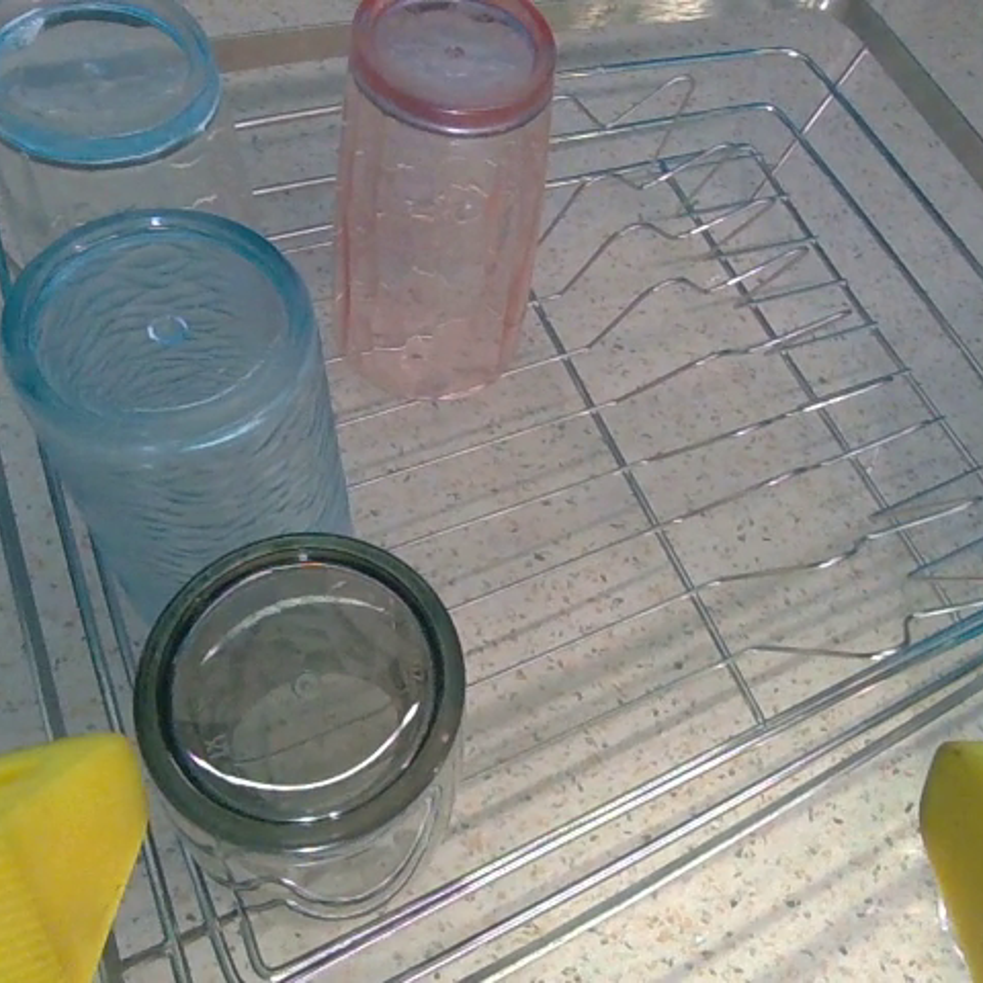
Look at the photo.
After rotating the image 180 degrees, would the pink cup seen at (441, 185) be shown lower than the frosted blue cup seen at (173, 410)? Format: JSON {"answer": "yes"}
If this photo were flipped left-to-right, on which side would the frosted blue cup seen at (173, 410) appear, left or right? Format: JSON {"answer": "right"}
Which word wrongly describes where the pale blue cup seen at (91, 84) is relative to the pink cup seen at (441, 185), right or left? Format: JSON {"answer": "right"}
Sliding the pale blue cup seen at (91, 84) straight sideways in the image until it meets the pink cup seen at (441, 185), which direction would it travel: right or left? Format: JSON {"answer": "right"}
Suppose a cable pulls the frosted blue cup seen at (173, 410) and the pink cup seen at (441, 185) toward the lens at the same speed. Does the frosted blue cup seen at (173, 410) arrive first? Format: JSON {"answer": "yes"}
